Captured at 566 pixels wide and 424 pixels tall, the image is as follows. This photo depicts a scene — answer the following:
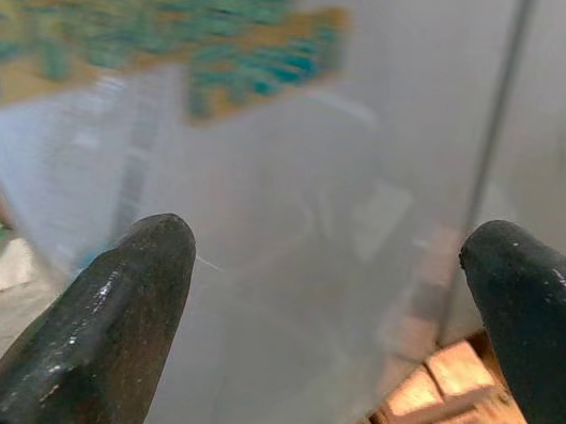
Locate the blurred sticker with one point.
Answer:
(218, 61)

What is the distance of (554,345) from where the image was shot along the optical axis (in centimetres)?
6.8

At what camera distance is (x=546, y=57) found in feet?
1.46

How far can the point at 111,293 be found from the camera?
6.5 centimetres

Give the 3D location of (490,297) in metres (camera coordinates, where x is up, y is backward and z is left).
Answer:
(-0.018, -0.087, -0.043)

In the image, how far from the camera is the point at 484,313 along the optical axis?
0.09 meters

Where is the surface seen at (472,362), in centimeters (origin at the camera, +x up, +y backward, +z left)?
(-26.7, -75.1, -33.5)

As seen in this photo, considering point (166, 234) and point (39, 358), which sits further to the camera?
point (166, 234)

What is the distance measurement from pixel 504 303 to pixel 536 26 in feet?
1.44

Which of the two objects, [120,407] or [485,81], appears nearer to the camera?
[120,407]

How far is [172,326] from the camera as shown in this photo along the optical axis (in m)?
0.09

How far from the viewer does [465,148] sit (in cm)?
47.5

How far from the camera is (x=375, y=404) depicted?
0.75 meters

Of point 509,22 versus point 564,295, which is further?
point 509,22

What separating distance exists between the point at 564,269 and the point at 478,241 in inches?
0.91

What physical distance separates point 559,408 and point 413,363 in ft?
2.42

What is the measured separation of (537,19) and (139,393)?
0.48 metres

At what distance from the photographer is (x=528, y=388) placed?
7.5cm
